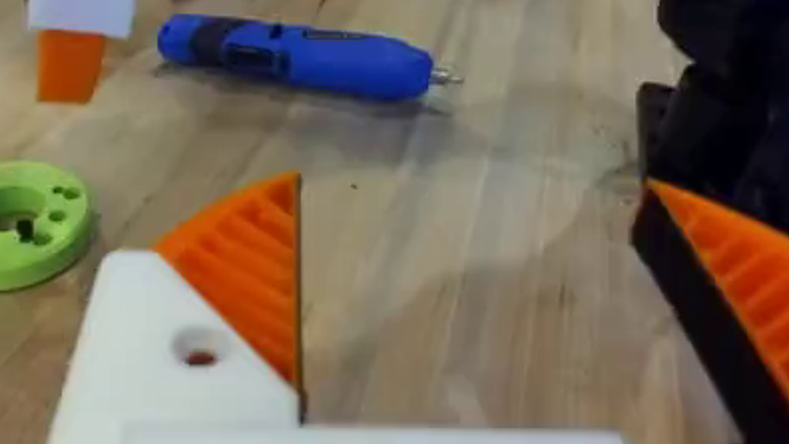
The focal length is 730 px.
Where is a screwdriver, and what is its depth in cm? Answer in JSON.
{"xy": [355, 64], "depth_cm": 51.2}
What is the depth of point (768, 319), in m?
0.17
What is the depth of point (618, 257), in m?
0.42
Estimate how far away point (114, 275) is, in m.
0.14
